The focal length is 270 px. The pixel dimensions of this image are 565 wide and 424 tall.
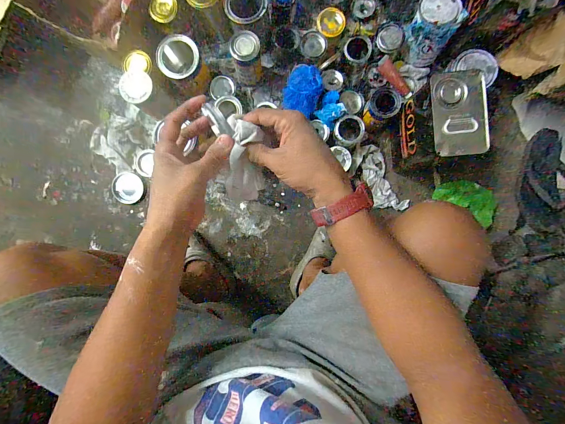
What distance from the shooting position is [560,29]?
0.569 m

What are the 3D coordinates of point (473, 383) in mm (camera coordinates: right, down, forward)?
(168, 151, 237)

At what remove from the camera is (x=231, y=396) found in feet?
1.122

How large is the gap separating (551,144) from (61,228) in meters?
1.415

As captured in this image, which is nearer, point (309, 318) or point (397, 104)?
point (309, 318)

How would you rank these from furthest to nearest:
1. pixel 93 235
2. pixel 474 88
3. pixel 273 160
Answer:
pixel 93 235, pixel 474 88, pixel 273 160

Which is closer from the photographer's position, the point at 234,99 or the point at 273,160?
the point at 273,160

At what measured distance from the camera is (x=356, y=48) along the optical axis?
2.334 ft

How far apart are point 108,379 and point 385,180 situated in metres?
0.742

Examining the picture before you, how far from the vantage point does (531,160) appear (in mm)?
765

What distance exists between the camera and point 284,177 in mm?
317

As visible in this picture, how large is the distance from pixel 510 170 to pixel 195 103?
0.943 metres

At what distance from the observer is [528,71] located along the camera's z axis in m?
0.612

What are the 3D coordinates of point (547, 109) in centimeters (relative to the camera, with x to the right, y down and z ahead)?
(68.3, -26.3, 69.6)

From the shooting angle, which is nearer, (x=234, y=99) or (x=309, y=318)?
(x=309, y=318)

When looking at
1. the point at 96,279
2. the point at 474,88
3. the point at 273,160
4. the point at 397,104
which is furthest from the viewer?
the point at 397,104

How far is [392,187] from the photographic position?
2.584ft

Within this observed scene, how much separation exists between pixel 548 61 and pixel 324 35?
0.499 metres

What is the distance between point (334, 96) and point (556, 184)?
2.083ft

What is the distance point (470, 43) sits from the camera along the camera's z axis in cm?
62.6

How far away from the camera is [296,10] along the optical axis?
71.2 centimetres

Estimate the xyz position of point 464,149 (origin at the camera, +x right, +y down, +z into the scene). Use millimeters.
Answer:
(364, -126, 540)

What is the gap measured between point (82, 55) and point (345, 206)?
36.22 inches
